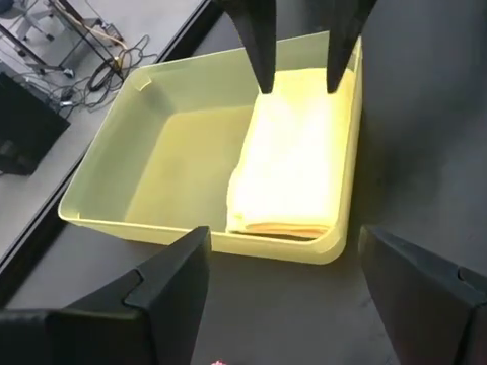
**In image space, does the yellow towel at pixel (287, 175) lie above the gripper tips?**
yes

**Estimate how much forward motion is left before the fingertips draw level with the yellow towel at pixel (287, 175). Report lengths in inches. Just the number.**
5

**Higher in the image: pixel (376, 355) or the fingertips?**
the fingertips

